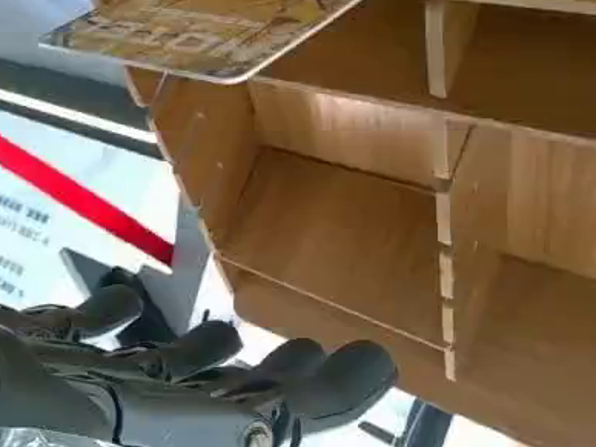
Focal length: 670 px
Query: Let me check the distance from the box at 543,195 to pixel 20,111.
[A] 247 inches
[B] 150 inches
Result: [B] 150 inches
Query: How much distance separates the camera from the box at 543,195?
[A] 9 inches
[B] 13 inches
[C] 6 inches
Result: [A] 9 inches
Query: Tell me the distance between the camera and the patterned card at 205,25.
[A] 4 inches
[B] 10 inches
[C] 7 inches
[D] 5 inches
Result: [D] 5 inches
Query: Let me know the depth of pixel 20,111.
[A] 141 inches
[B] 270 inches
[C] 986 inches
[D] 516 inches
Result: [A] 141 inches
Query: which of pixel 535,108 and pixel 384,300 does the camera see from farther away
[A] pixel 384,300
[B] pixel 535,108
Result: [A] pixel 384,300
